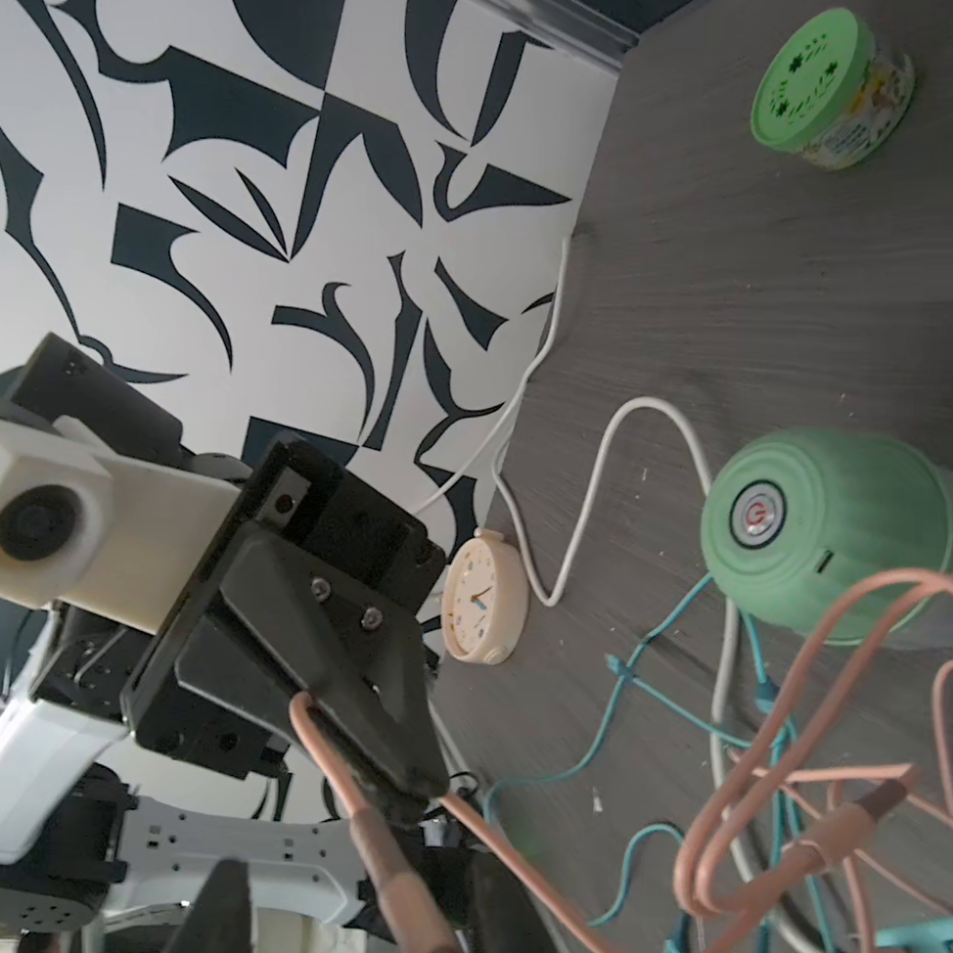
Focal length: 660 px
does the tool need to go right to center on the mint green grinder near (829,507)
yep
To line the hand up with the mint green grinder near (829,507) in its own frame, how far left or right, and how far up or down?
It's 17.2 centimetres right and 2.5 centimetres down in the gripper's frame.
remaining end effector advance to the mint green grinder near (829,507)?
Around 17.1 centimetres forward.
